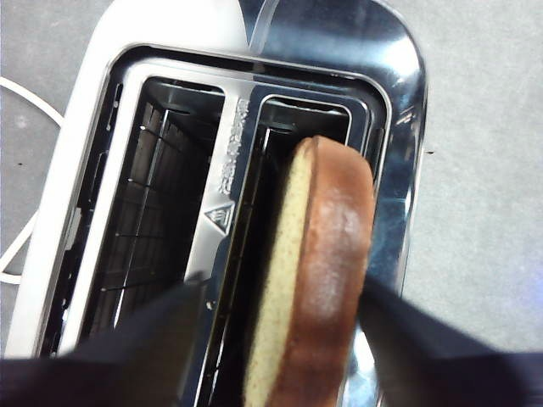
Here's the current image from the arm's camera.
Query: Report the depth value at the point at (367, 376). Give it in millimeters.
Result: Close to 146 millimeters.
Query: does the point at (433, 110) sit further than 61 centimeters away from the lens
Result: Nope
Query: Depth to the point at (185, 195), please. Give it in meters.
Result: It's roughly 0.241 meters from the lens.
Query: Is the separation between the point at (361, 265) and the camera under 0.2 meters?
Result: Yep
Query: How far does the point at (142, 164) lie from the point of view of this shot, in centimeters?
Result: 18.5 centimeters or so.
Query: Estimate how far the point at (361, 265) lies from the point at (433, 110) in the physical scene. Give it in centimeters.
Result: approx 28.2 centimeters
